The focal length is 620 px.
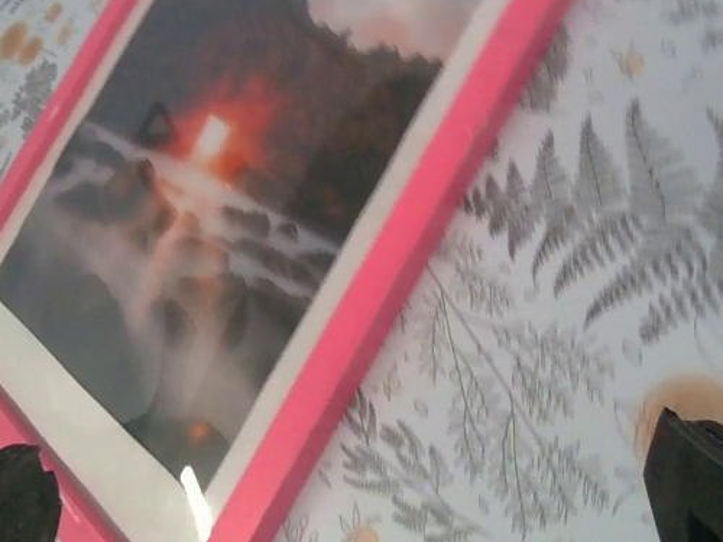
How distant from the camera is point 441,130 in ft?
0.970

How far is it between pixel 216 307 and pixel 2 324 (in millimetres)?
187

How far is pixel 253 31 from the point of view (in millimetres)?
388

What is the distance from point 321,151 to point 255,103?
6.3 cm

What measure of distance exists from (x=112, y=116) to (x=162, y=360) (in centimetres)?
19.1

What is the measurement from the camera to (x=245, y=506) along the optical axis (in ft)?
0.929

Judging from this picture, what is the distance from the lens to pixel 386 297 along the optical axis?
28.4 cm

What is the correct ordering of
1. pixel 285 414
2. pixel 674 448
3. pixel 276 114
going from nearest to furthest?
1. pixel 674 448
2. pixel 285 414
3. pixel 276 114

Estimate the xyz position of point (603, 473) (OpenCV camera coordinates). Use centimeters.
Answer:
(9.1, 7.6, 23.7)

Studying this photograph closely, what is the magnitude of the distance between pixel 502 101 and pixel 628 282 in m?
0.101

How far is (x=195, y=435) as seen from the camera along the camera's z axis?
1.056 ft

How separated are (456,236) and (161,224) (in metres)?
0.188

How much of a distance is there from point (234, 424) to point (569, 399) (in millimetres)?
162

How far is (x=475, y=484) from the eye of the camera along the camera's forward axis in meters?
0.257

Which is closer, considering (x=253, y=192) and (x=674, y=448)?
(x=674, y=448)

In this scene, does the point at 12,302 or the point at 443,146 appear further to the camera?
the point at 12,302

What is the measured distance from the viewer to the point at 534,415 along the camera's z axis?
255 millimetres

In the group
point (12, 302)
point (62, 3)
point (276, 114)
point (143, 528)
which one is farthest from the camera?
point (62, 3)

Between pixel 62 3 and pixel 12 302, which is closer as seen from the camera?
pixel 12 302

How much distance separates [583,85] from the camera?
286 mm

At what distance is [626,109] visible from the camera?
27.4 centimetres

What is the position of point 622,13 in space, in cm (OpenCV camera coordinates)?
(12.1, -11.9, 28.8)

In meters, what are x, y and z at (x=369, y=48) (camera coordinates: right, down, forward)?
(0.004, -0.123, 0.341)
